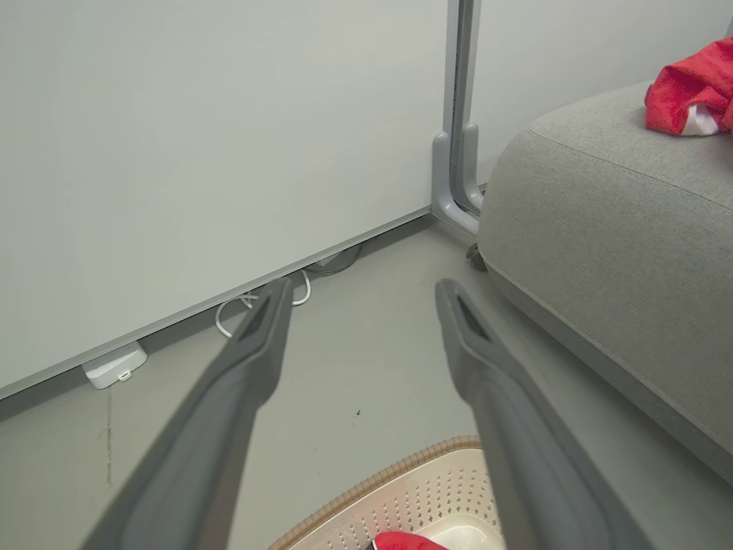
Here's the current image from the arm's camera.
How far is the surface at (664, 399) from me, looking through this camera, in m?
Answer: 0.410m
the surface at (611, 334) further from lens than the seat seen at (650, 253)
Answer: yes
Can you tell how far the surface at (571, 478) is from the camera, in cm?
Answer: 5.2cm
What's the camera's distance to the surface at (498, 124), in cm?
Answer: 81.9cm
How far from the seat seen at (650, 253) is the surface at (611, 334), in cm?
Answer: 12.1cm
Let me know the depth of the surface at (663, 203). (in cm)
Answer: 35.8cm
